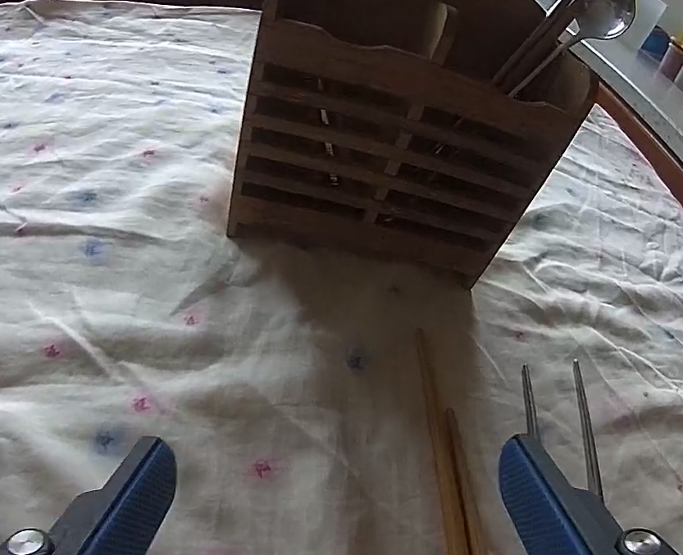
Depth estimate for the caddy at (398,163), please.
Approximately 226 mm.
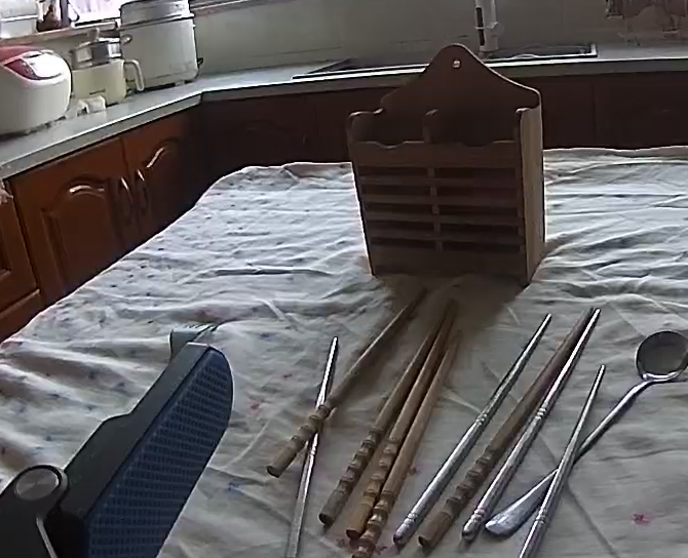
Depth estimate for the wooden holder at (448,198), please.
Approximately 491 mm.
